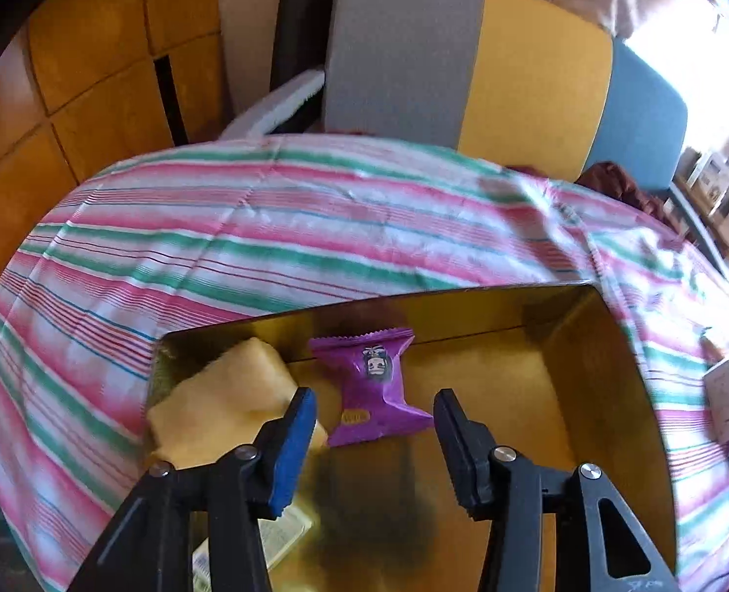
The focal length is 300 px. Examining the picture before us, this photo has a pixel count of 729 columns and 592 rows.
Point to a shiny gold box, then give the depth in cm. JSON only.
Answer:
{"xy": [572, 364], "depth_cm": 17.8}

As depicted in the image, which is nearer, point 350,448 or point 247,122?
point 350,448

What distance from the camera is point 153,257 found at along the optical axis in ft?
0.761

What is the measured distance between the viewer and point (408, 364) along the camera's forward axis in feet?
0.592

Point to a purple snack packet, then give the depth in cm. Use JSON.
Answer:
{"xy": [373, 389], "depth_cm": 13.8}

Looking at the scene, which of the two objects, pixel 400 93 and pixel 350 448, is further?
pixel 400 93

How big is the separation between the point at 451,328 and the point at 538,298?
0.059m

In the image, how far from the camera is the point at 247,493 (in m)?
0.061

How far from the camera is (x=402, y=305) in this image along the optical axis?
0.154 metres

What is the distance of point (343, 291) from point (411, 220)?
0.095 metres

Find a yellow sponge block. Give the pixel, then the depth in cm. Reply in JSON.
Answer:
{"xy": [229, 404], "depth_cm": 11.8}

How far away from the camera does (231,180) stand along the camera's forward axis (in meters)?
0.290

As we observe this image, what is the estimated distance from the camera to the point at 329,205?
10.42 inches

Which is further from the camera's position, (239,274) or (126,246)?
(126,246)

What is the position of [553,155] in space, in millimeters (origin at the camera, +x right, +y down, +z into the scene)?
(512, -397, 648)

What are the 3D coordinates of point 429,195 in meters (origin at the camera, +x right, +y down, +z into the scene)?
(0.063, -0.098, 0.278)

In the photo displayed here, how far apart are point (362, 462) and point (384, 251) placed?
0.509ft

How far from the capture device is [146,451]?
0.327ft

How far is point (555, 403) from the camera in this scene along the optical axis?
0.540ft

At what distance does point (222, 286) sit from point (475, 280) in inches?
7.66
